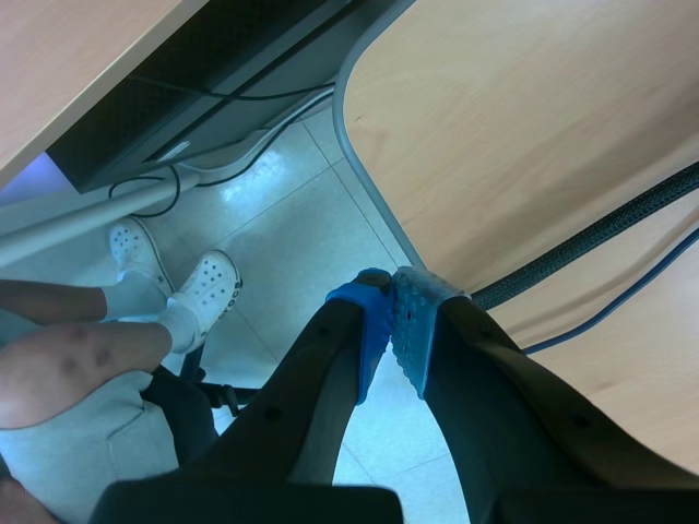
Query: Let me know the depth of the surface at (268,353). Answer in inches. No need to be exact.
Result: Its depth is about 46 inches.
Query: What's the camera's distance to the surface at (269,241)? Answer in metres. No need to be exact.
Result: Approximately 1.05 metres.
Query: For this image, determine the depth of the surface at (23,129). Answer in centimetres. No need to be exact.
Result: The depth is 32 centimetres.
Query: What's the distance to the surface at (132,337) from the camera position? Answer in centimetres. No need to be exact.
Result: Looks like 71 centimetres.
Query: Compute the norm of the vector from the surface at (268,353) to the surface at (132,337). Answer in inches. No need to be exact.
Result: Estimated: 20 inches.
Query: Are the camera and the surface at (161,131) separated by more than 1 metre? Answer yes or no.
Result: No.
